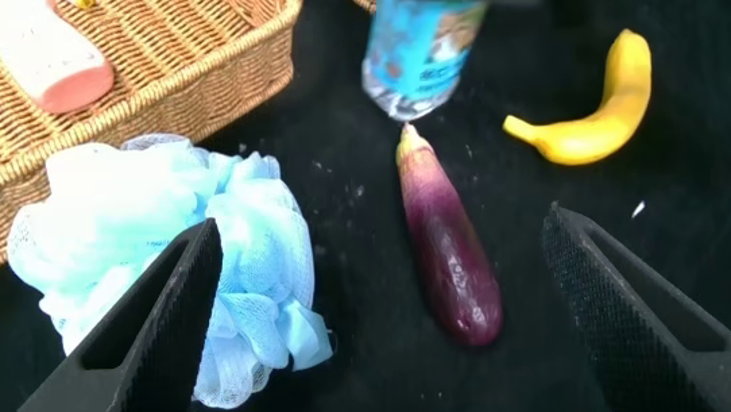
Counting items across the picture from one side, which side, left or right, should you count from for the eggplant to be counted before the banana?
Left
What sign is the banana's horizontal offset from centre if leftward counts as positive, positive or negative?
Negative
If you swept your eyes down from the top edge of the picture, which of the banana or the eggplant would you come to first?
The banana
